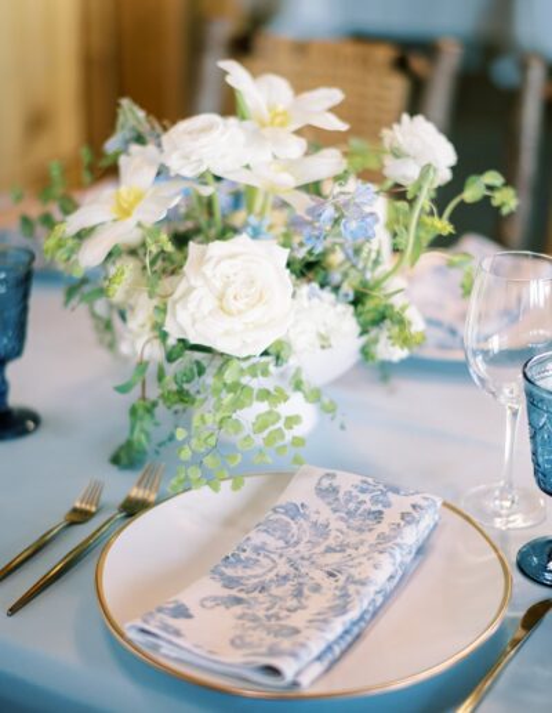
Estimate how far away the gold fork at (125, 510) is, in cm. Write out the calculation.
Endpoints: (157, 463), (9, 616)
Physical span ≈ 19.4 cm
Span in pixels = √((157 - 9)² + (616 - 463)²) = 213 px
Focal length ≈ 1050 px
Distance = focal length · physical span / span in pixels = 1050 · 19.4 / 213 = 95.6 cm
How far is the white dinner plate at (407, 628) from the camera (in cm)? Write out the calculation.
Endpoints: (96, 584), (512, 584)
Physical span ≈ 32.9 cm
Span in pixels = 512 - 96 = 416 px
Distance = focal length · physical span / span in pixels = 1050 · 32.9 / 416 = 83.0 cm
